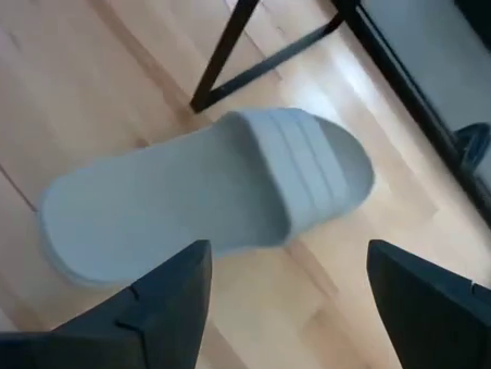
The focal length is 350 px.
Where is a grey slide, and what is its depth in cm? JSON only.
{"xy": [249, 180], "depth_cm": 28.0}
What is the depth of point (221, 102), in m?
0.299
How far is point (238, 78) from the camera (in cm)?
31.2
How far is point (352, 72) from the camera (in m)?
0.382
